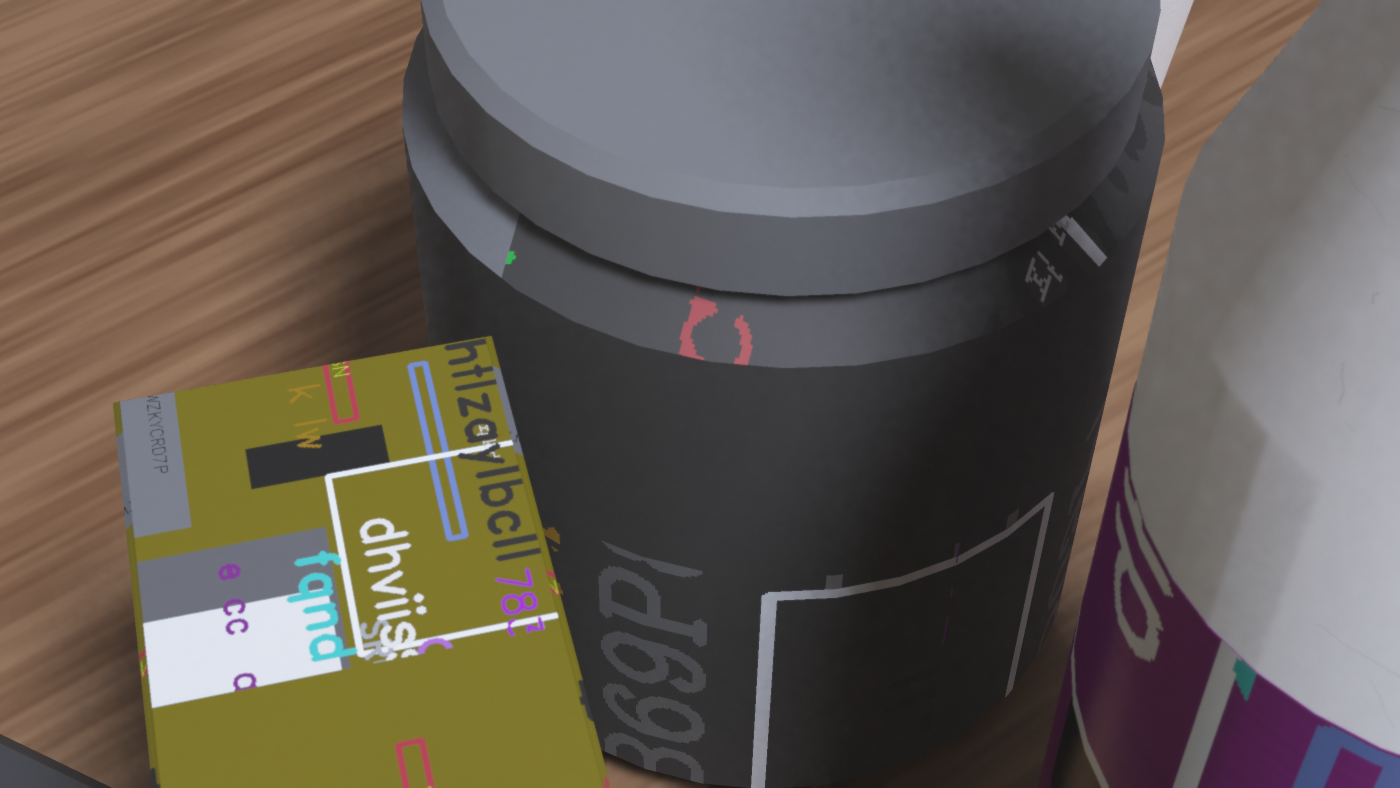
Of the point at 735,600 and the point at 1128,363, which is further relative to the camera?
the point at 1128,363

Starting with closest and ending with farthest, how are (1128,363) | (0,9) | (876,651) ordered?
(876,651) < (1128,363) < (0,9)

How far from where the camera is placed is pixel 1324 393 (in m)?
0.147

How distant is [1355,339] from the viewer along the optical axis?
14.5 cm

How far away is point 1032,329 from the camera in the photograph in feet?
0.757

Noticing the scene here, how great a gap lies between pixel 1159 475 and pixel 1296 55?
0.114 feet

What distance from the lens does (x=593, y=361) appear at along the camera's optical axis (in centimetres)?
23.0

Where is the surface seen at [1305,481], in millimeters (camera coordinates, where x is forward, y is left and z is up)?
(150, -42, -6)

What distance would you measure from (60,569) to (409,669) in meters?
0.137

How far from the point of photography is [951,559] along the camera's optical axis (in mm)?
255

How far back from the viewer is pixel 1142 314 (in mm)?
351

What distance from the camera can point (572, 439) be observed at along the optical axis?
242mm

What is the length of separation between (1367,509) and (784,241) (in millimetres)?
80

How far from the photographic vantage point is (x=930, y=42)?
22.7 cm

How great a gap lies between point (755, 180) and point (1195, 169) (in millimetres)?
56

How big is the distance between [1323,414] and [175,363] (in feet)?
0.756

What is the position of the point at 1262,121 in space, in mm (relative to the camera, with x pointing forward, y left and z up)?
(156, -41, 20)

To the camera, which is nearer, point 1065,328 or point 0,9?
point 1065,328

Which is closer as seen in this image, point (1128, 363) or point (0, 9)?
point (1128, 363)

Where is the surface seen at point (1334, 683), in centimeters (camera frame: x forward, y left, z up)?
(16.0, -4.7, -2.1)

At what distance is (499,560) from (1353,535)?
0.273ft

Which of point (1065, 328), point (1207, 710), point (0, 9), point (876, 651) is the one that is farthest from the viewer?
point (0, 9)

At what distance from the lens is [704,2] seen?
0.231 metres
